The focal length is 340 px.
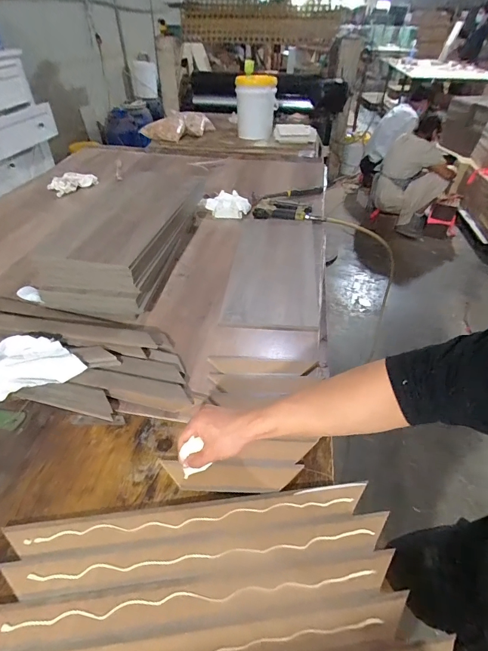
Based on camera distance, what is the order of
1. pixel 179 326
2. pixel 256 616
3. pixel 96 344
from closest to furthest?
1. pixel 256 616
2. pixel 96 344
3. pixel 179 326

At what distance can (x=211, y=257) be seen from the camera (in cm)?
106.2

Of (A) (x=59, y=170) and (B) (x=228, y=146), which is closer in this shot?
(A) (x=59, y=170)

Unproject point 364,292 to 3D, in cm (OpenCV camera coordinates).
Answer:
(84.4, -22.7, 240.7)

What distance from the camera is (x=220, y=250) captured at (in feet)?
3.590

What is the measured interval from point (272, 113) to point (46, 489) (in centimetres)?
275.4

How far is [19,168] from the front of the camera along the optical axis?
212.4 cm

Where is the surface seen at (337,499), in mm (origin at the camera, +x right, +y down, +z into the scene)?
(139, 257, 511)

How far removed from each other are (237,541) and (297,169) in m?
1.575

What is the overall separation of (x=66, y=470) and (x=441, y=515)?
136.0 cm

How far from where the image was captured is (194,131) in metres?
2.535

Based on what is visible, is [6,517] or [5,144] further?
[5,144]

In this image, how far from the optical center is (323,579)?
17.19 inches

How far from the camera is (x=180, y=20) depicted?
2.215 metres

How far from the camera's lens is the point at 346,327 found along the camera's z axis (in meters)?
2.206

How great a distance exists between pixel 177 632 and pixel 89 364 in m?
0.457

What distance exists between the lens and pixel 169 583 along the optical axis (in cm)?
43.8

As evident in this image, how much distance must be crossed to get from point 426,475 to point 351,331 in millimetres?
1023

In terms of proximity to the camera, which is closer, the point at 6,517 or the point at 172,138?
the point at 6,517

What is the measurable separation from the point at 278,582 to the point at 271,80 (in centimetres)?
272.9

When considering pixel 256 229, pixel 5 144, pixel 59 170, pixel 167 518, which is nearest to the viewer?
pixel 167 518

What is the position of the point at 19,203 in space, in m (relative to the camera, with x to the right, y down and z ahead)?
(-0.752, -0.409, 1.156)

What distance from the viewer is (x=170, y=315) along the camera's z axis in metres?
0.829
